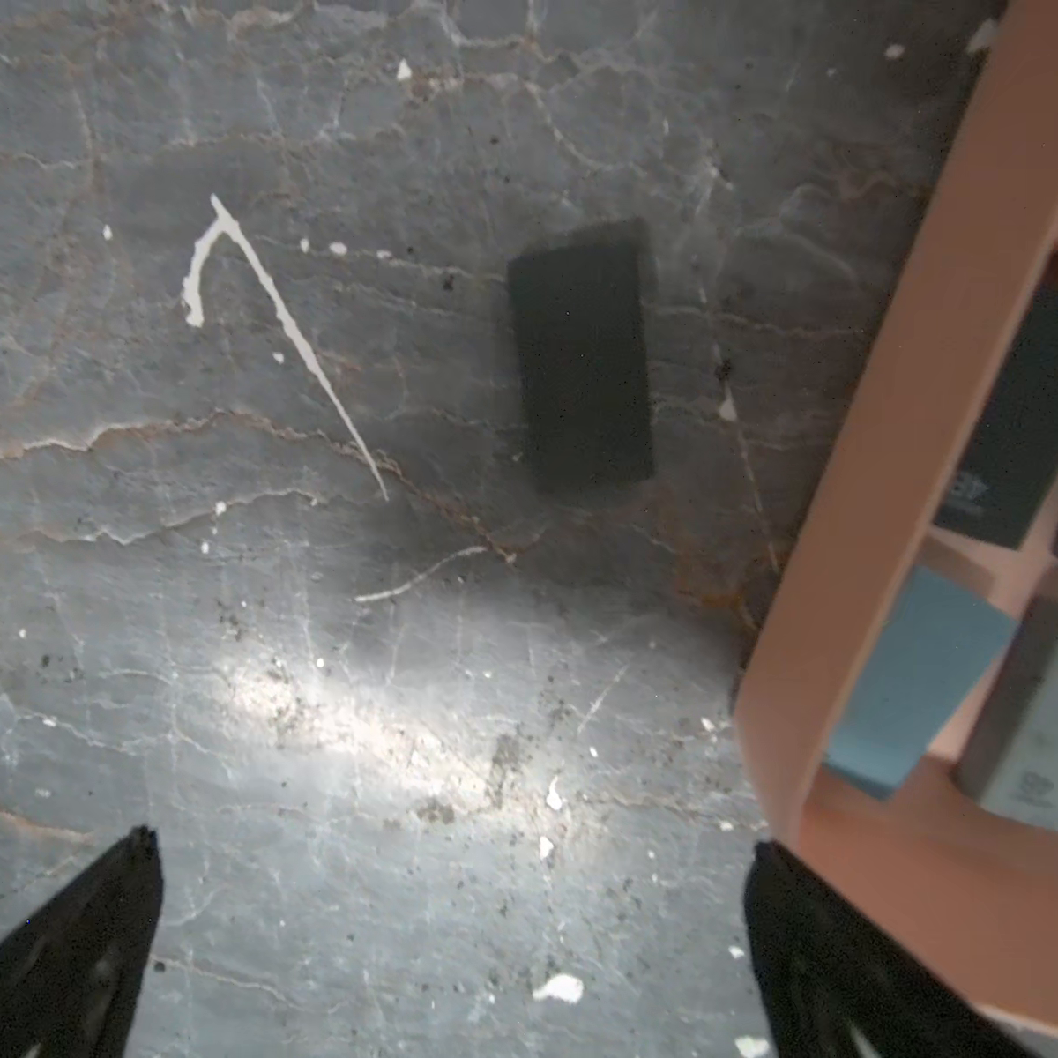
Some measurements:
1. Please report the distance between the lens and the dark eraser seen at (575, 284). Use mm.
roughly 128 millimeters
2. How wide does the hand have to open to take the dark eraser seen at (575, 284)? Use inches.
roughly 1.1 inches
